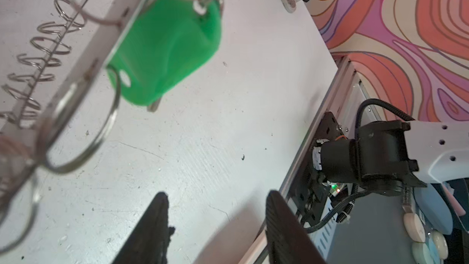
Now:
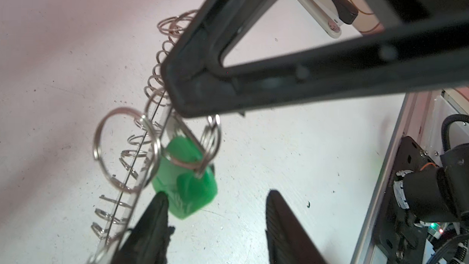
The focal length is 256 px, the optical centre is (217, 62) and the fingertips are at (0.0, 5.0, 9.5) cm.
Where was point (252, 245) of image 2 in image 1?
[187, 188]
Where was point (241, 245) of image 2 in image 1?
[176, 188]
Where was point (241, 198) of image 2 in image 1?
[183, 143]
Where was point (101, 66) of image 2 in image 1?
out of view
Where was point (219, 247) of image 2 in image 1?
[154, 187]
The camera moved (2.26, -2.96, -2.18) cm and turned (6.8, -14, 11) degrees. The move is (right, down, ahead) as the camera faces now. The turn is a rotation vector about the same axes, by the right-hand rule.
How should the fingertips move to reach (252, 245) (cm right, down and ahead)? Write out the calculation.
In image 1: (187, 188)
Lens distortion: small, but non-square pixels can throw off triangulation
Depth ≈ 27.9 cm
Right of the camera ≈ 3.9 cm
Down from the camera ≈ 18.8 cm
Offset = (right, down, depth) - fingertips = (3.9, 18.8, 27.9) - (0.0, 5.0, 9.5) = (3.9, 13.8, 18.4) cm
Would the fingertips close on that exact spot? no
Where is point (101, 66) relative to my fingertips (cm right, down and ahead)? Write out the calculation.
In image 1: out of view, so can't triangulate
Depth ≈ 30.8 cm
Right of the camera = (x - centre x) · depth / focal length = (101 - 217) · 30.8 / 256 = -14.0 cm
Down from the camera = (y - centre y) · depth / focal length = (66 - 62) · 30.8 / 256 = 0.5 cm
Offset = (right, down, depth) - fingertips = (-14.0, 0.5, 30.8) - (0.0, 5.0, 9.5) = (-14.0, -4.5, 21.3) cm
Would the fingertips close on that exact spot? no
